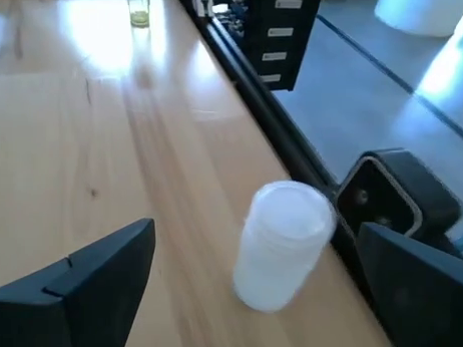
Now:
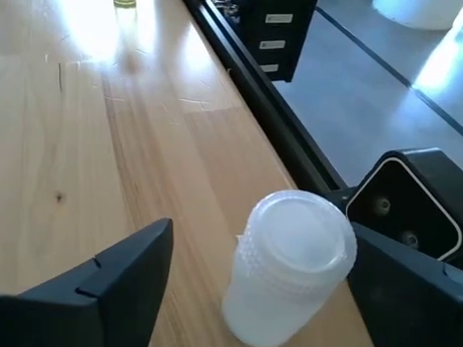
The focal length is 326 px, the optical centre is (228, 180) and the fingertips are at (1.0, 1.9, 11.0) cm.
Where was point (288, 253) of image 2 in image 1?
[282, 225]
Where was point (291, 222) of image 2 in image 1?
[284, 203]
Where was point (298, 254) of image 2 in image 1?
[289, 225]
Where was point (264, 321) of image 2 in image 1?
[266, 284]
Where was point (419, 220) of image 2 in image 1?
[390, 207]
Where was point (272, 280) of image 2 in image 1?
[271, 246]
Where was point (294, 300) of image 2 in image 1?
[288, 261]
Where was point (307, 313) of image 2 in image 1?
[301, 273]
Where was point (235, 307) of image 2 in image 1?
[243, 276]
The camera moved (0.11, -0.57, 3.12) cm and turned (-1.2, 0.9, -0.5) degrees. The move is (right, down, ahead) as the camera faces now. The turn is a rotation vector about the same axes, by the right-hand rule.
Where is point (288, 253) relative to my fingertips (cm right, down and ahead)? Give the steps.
In image 1: (282, 225)
Lens distortion: small
Without the rotation = (282, 225) rotated by (1.2, -0.9, 0.5) degrees = (276, 218)
Shift in y = 218 − 253 = -35 px
Pixels from centre = 218 − 180 = 38 px
Depth = (focal length × move down − pixels from centre × move ahead) / shift = (326 × (-0.57) − 38 × 3.12) / (-35) = (-185.82 − 118.56) / (-35) = -304.38 / (-35) = 8.7 cm
Right of the camera = (x − centre x) × depth / focal length = (288 − 228) × 8.7 / 326 = 1.6 cm
Down from the camera = (y − centre y) × depth / focal length = (253 − 180) × 8.7 / 326 = 1.9 cm
Offset = (right, down, depth) − fingertips = (1.6, 1.9, 8.7) − (1.0, 1.9, 11.0) = (0.6, 0.0, -2.3) cm
Would the fingertips close on that exact spot? yes
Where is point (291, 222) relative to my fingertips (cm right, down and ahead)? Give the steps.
In image 1: (284, 203)
Lens distortion: small
Without the rotation = (284, 203) rotated by (1.2, -0.9, 0.5) degrees = (279, 197)
Shift in y = 197 − 222 = -25 px
Pixels from centre = 197 − 180 = 17 px
Depth = (focal length × move down − pixels from centre × move ahead) / shift = (326 × (-0.57) − 17 × 3.12) / (-25) = (-185.82 − 53.04) / (-25) = -238.86 / (-25) = 9.6 cm
Right of the camera = (x − centre x) × depth / focal length = (291 − 228) × 9.6 / 326 = 1.9 cm
Down from the camera = (y − centre y) × depth / focal length = (222 − 180) × 9.6 / 326 = 1.2 cm
Offset = (right, down, depth) − fingertips = (1.9, 1.2, 9.6) − (1.0, 1.9, 11.0) = (0.9, -0.7, -1.4) cm
Would the fingertips close on that exact spot? maybe
